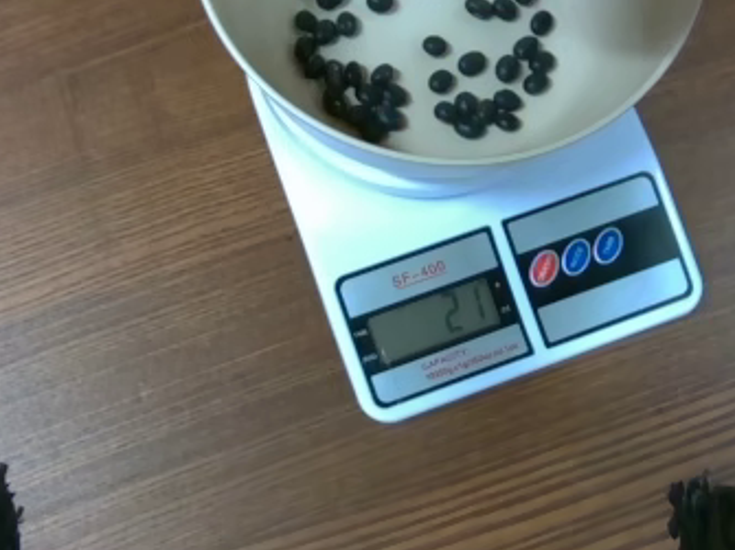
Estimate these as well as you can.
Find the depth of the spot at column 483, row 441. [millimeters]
301
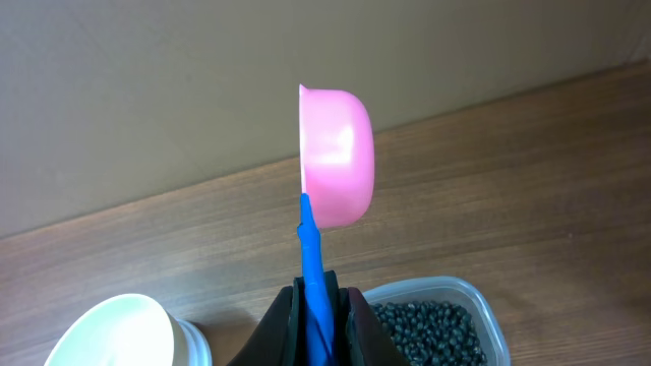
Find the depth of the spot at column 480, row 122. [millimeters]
541
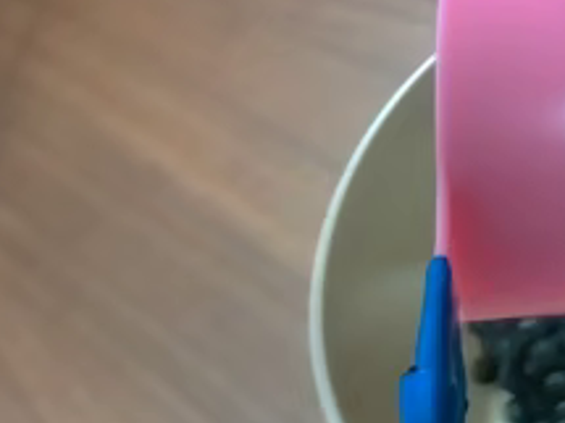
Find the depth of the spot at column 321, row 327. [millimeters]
250
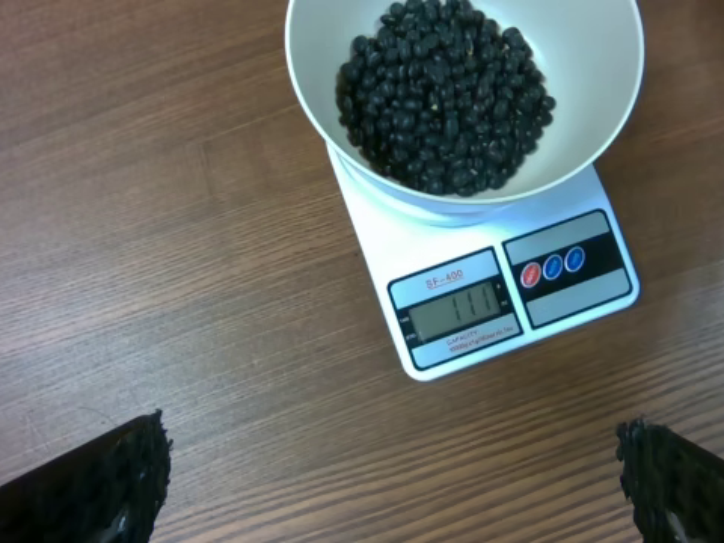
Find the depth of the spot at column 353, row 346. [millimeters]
304
